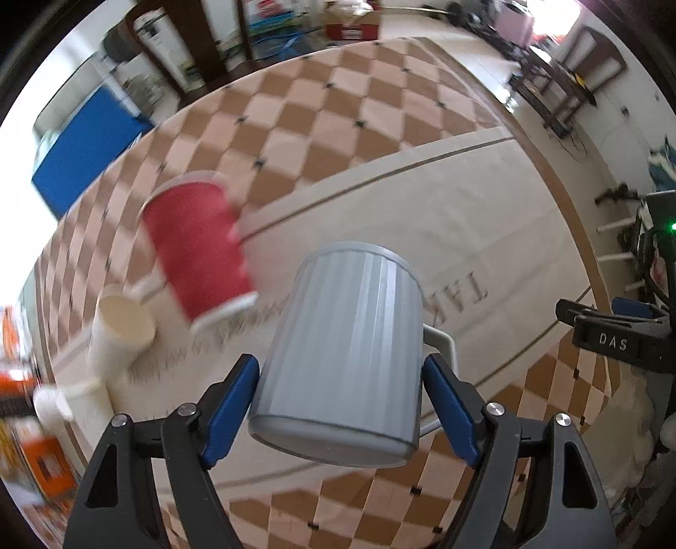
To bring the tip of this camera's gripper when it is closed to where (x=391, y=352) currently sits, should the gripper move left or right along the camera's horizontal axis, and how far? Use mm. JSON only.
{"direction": "right", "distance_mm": 21}

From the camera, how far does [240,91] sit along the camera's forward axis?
271 mm

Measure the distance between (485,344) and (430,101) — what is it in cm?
30.6

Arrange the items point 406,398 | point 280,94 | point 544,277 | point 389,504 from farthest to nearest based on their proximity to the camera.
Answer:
point 280,94 > point 544,277 > point 389,504 > point 406,398

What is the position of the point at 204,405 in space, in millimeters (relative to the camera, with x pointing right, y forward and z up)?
(-46, 73, -41)

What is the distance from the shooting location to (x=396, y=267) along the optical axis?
0.407 feet

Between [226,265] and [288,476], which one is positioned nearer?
[226,265]

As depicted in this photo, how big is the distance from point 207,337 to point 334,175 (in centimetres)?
20.7

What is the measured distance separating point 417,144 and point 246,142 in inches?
7.82

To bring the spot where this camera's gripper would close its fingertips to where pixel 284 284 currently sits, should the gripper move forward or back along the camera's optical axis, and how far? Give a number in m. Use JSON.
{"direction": "forward", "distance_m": 0.105}

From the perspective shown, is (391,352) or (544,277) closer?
(391,352)

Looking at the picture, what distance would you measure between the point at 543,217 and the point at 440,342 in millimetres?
242

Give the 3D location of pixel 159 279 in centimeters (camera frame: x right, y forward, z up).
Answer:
(-20.0, 23.9, 0.8)

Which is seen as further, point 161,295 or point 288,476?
point 161,295

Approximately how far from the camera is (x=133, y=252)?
244mm

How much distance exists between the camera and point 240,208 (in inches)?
9.72

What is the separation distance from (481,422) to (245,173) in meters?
0.291

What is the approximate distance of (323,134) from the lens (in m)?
0.257

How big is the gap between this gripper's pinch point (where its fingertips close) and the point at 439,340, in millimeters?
66

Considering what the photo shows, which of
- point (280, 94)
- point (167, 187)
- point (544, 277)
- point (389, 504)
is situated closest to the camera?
point (167, 187)

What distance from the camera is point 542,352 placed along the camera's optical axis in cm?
22.1

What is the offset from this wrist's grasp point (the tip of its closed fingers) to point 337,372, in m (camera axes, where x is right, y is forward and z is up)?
(-0.001, -0.042, 0.004)

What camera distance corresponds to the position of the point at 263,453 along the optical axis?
0.214m

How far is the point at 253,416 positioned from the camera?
0.286 ft

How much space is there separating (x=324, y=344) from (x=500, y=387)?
22.7 cm

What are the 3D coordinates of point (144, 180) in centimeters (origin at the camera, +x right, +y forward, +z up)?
(-26.5, 25.7, 14.5)

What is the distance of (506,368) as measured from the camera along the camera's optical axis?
0.724 feet
